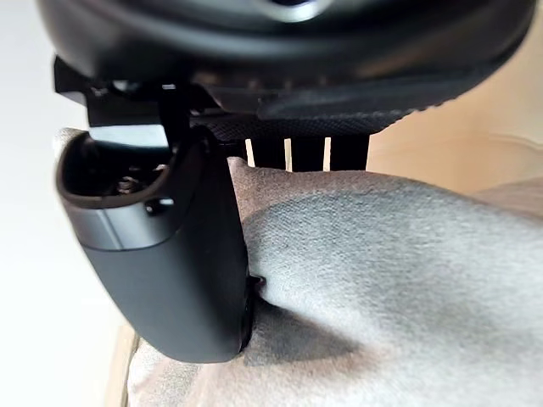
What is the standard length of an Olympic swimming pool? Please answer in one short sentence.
An Olympic swimming pool is 50 metres long.
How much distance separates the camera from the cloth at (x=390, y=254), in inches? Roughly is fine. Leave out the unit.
3
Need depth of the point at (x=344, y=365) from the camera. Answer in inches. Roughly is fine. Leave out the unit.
3
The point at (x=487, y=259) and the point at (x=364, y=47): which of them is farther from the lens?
point at (x=487, y=259)
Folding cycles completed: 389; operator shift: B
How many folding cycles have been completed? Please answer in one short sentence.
A total of 389 folding cycles have been completed.
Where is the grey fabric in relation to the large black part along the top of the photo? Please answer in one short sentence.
The grey fabric is under the large black part.
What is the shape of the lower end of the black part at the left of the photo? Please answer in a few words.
Rounded and blunt.
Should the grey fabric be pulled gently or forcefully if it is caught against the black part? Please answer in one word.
Gently.
